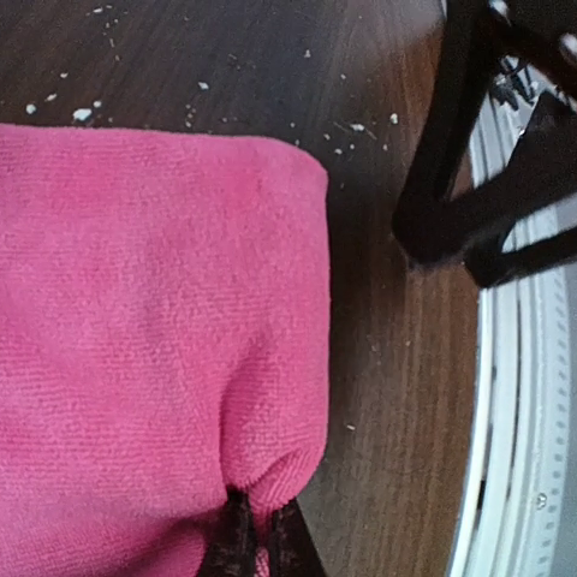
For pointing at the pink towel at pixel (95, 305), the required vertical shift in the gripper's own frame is up.
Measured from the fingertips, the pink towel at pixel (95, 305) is 0.064 m away.
